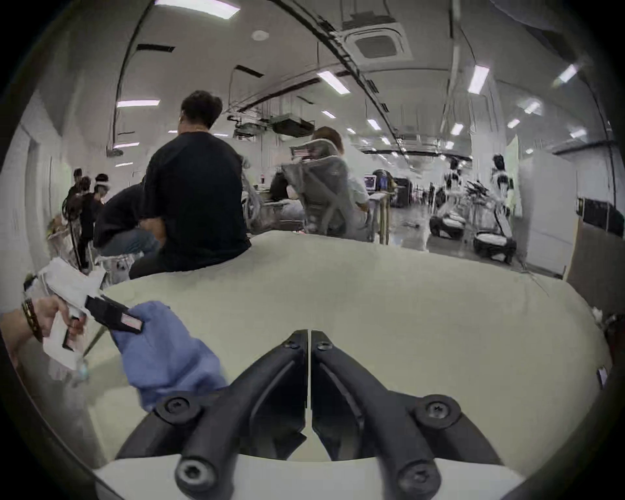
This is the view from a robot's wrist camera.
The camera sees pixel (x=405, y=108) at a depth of 4.9 m.
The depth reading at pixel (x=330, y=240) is 1.0 m.
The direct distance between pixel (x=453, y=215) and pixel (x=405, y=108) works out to 4.8 m.
